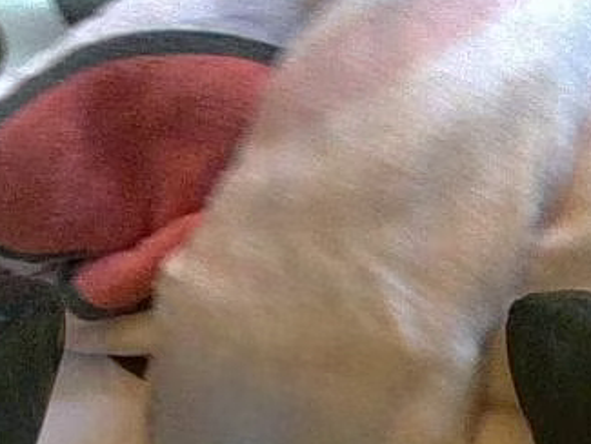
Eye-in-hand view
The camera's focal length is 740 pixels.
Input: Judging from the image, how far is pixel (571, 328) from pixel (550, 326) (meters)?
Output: about 0.005 m
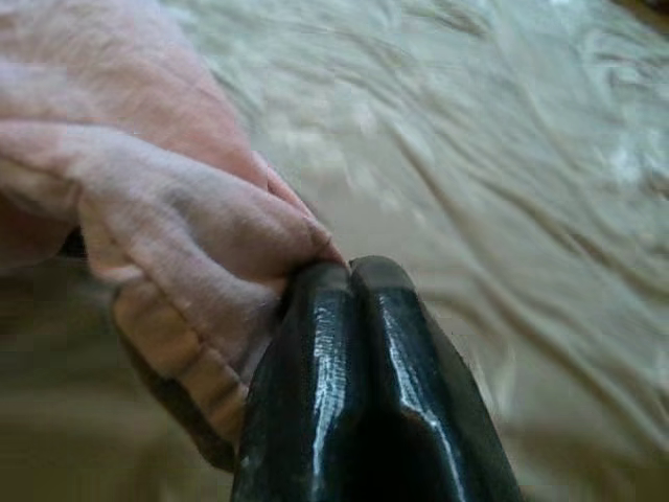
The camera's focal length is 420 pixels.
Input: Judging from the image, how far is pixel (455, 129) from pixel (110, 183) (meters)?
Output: about 0.355 m
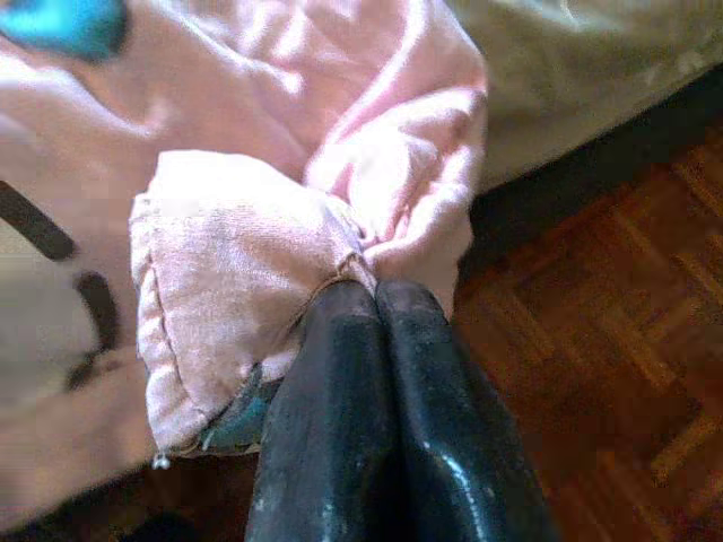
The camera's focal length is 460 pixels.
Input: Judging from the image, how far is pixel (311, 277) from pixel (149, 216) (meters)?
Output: about 0.038 m
